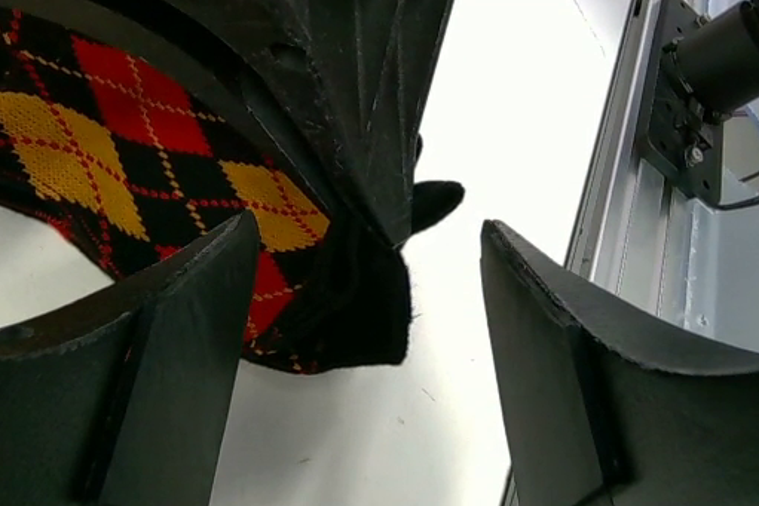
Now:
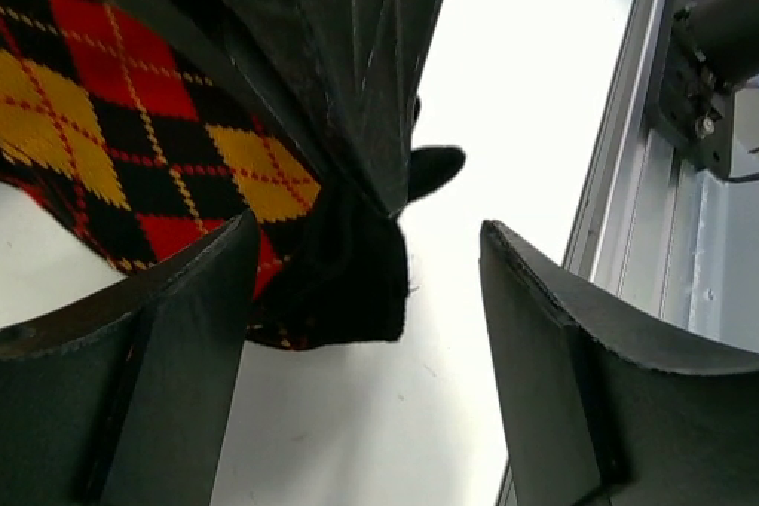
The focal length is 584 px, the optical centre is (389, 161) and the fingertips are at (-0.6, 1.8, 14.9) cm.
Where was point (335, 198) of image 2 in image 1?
[343, 233]
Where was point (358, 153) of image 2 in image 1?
[364, 190]
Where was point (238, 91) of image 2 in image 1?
[252, 134]
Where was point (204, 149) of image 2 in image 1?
[218, 183]
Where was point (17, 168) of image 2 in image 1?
[47, 204]
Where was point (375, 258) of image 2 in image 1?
[380, 287]
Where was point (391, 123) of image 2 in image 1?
[394, 162]
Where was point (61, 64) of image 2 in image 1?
[86, 106]
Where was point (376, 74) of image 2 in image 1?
[380, 117]
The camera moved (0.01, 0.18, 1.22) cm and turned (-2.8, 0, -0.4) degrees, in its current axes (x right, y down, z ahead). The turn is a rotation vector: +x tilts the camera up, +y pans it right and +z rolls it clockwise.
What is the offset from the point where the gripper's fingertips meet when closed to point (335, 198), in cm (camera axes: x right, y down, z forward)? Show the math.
Same point in image 1: (343, 233)
Lens distortion: small
Corrected for the turn = (343, 233) rotated by (2.8, 0, 0.4) degrees = (343, 204)
Parallax in x = 343 − 335 = 8 px, too small to triangulate
Depth by eye ≈ 15.3 cm
Right of the camera = (x − centre x) × depth / focal length = (335 − 389) × 15.3 / 584 = -1.4 cm
Down from the camera = (y − centre y) × depth / focal length = (198 − 161) × 15.3 / 584 = 1.0 cm
Offset = (right, down, depth) − fingertips = (-1.4, 1.0, 15.3) − (-0.6, 1.8, 14.9) = (-0.8, -0.8, 0.4) cm
Between the fingers? maybe
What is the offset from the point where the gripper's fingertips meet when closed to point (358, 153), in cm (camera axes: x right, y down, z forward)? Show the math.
Same point in image 1: (364, 190)
Lens distortion: small
Corrected for the turn = (364, 190) rotated by (2.8, 0, 0.4) degrees = (364, 161)
Parallax in y = 161 − 153 = 8 px, too small to triangulate
Depth by eye ≈ 13.7 cm
Right of the camera = (x − centre x) × depth / focal length = (358 − 389) × 13.7 / 584 = -0.7 cm
Down from the camera = (y − centre y) × depth / focal length = (153 − 161) × 13.7 / 584 = -0.2 cm
Offset = (right, down, depth) − fingertips = (-0.7, -0.2, 13.7) − (-0.6, 1.8, 14.9) = (-0.1, -2.0, -1.2) cm
Between the fingers? no
